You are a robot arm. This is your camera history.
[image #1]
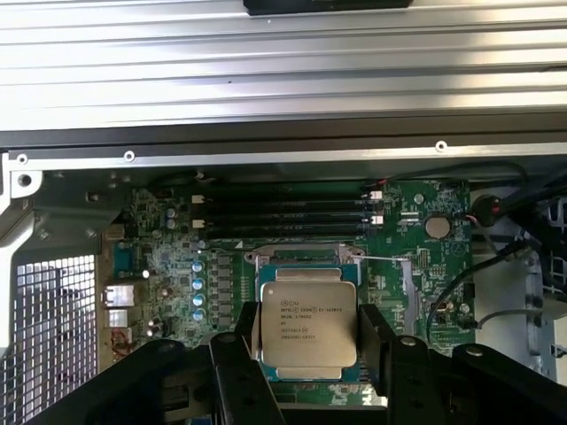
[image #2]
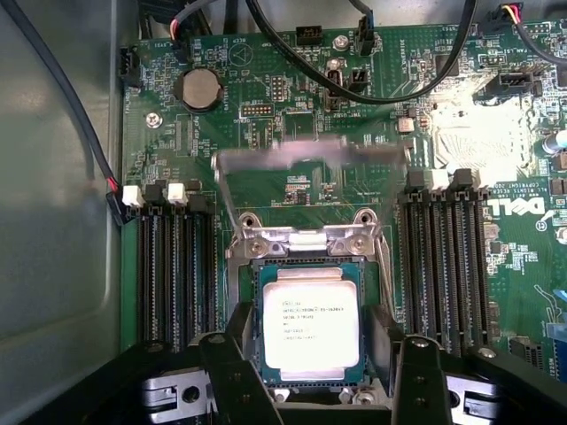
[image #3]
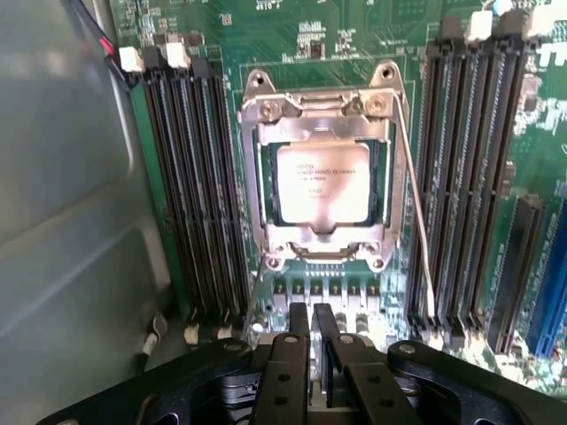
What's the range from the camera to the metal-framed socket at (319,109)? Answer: roughly 153 millimeters
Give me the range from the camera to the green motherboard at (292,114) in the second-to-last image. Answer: roughly 172 millimeters
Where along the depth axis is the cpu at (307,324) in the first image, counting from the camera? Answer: roughly 143 millimeters
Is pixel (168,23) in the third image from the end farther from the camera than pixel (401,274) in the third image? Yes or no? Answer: yes
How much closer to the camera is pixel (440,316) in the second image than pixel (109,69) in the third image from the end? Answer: 177 millimeters
